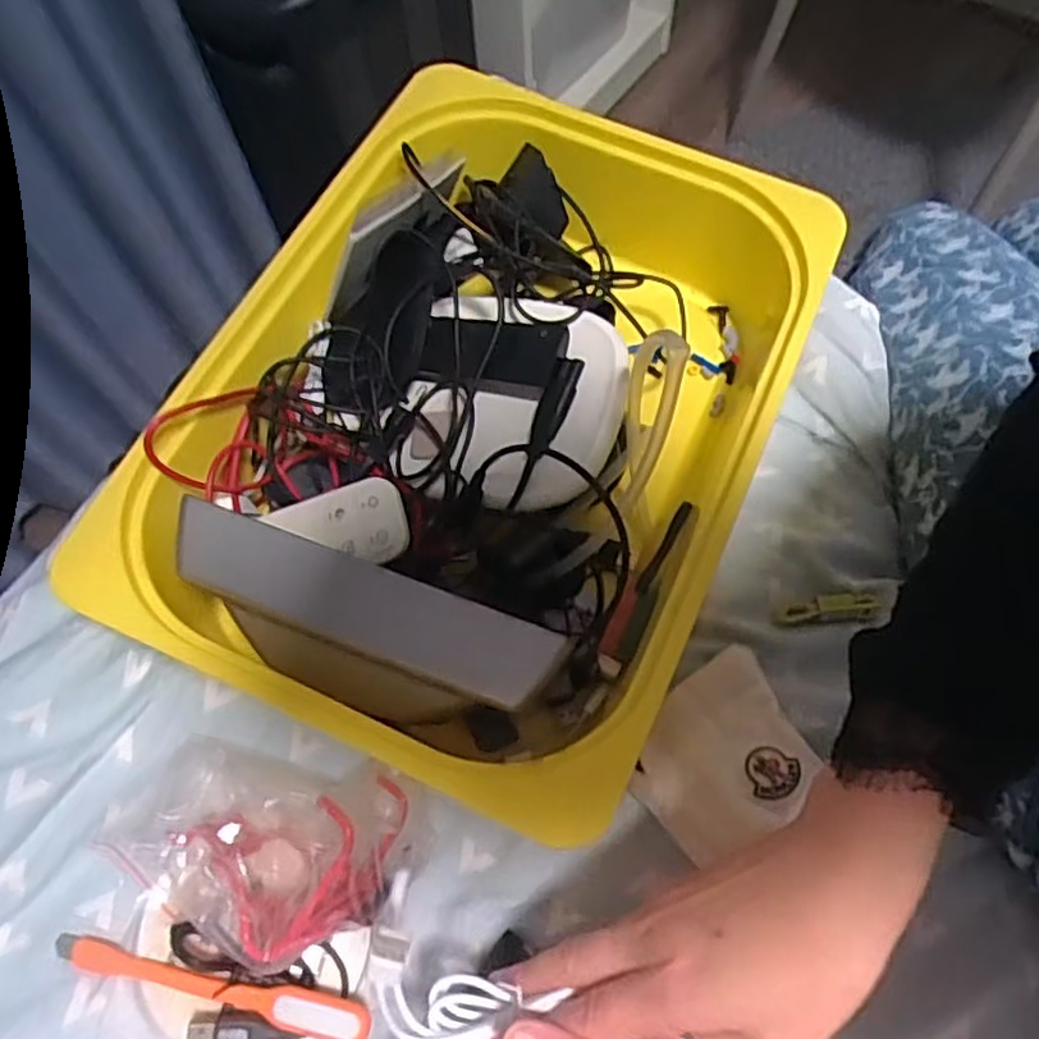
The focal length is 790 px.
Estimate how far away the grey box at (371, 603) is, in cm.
39.0
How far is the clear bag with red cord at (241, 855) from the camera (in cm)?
38.5
